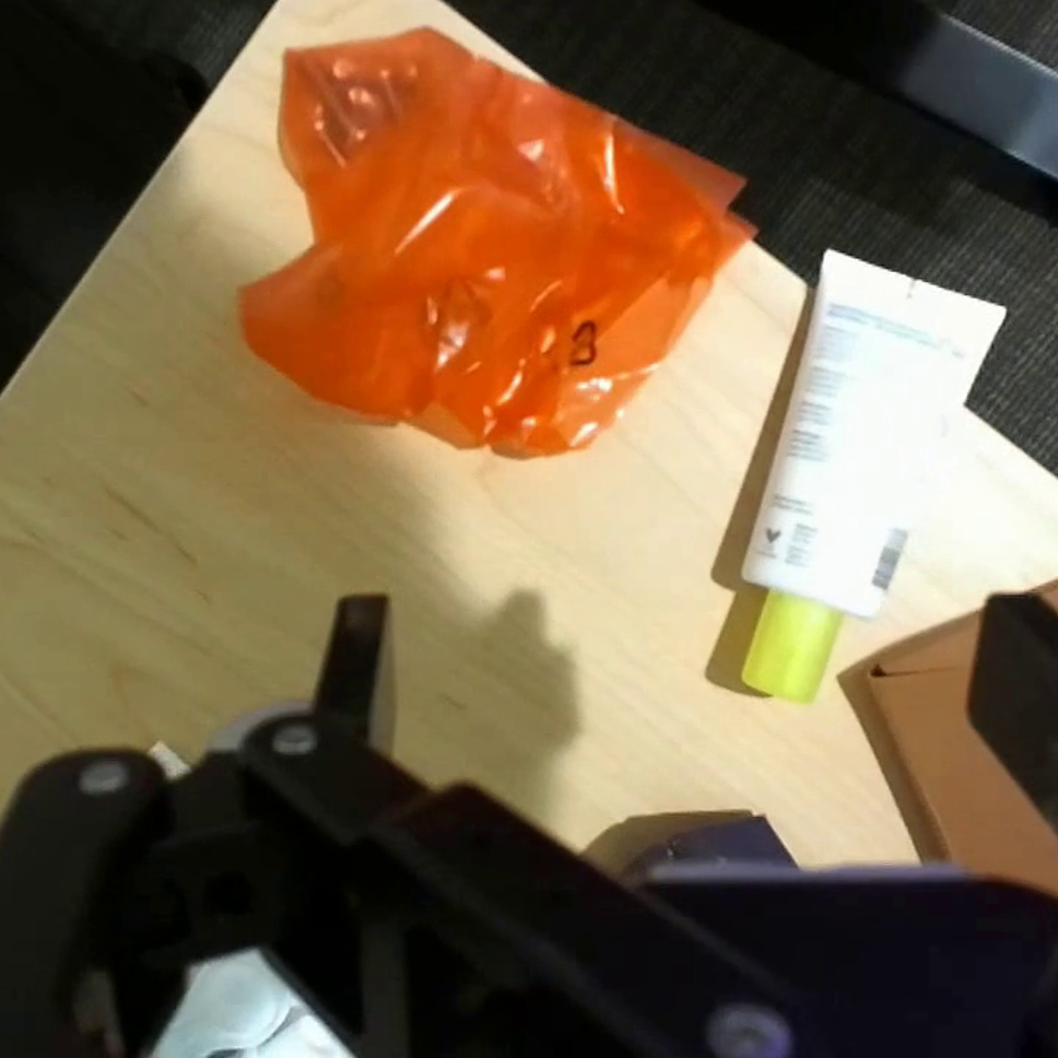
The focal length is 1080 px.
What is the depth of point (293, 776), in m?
0.11
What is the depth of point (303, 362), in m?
0.29
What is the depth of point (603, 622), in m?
0.33
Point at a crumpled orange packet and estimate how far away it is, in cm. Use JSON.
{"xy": [495, 250], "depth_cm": 28.5}
